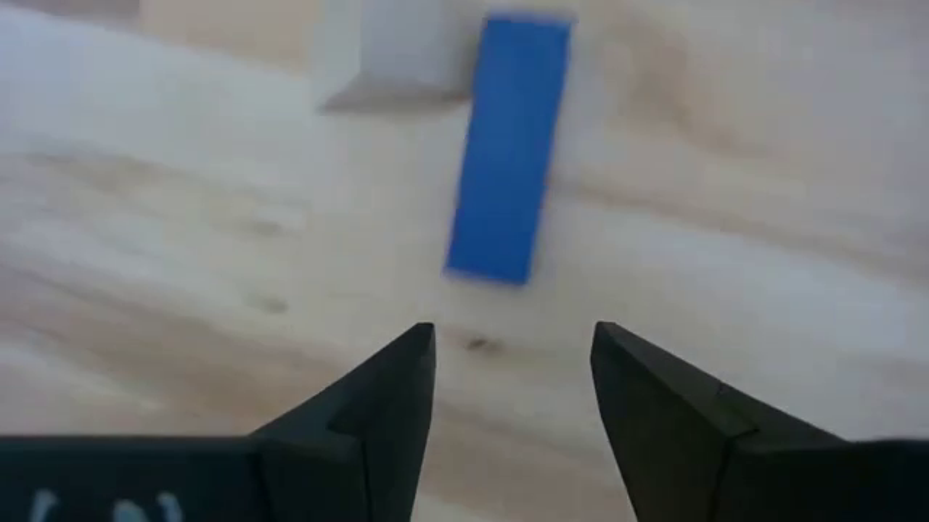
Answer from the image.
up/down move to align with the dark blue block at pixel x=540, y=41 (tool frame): up 7 centimetres
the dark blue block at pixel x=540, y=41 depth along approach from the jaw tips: 5 centimetres
